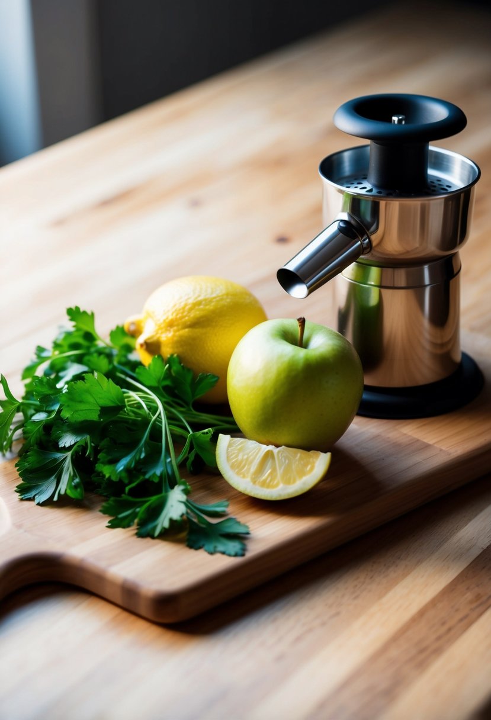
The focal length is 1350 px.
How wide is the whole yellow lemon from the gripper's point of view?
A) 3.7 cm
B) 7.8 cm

B

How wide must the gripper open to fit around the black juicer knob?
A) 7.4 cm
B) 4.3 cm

A

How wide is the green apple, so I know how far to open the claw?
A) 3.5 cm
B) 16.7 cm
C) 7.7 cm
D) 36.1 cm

C

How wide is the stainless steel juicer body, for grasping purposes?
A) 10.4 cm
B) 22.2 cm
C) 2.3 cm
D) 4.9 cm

A

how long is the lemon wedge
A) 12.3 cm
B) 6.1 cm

B

